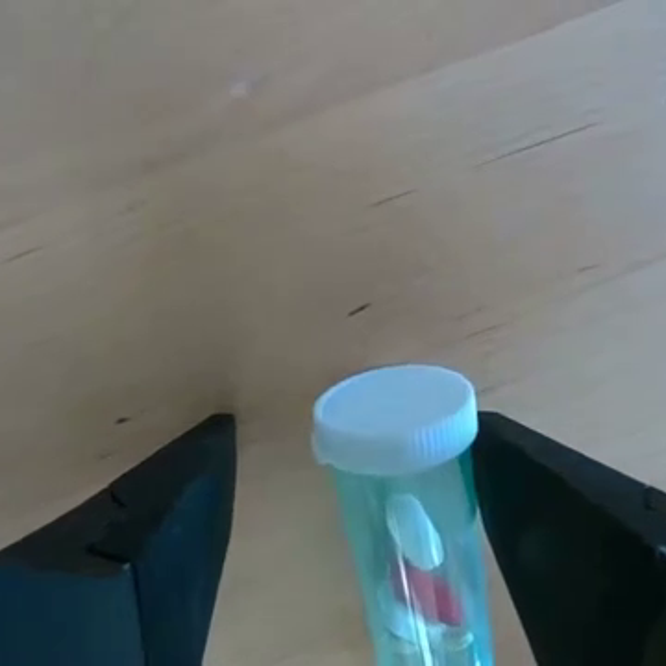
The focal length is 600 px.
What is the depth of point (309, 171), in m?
0.100
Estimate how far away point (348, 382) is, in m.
0.109
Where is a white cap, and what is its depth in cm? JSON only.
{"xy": [396, 413], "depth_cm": 9.6}
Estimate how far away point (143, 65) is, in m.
0.092
